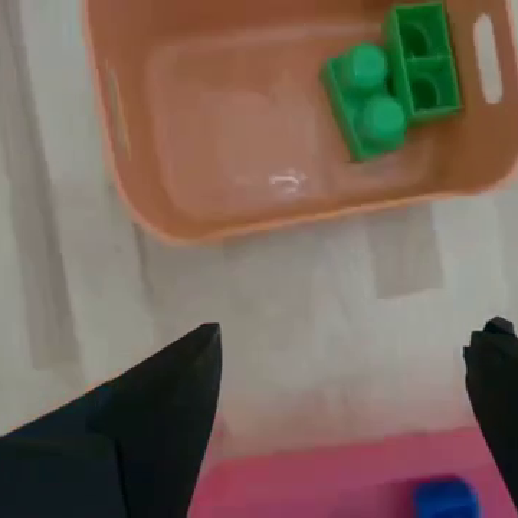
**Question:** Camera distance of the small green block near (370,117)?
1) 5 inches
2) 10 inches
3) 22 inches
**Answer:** 2) 10 inches

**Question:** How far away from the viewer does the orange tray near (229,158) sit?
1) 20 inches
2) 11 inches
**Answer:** 2) 11 inches

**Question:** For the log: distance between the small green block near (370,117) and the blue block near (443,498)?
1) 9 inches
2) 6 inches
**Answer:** 1) 9 inches

